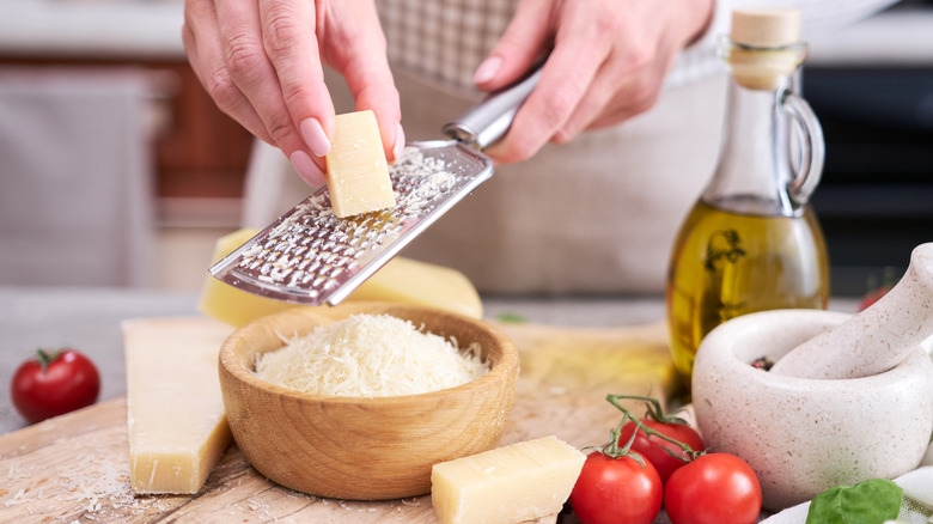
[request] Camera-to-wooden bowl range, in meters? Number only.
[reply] 0.593
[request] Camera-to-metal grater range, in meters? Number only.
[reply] 0.624
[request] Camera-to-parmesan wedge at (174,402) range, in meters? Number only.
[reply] 0.672
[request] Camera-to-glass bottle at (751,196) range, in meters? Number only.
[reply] 0.732
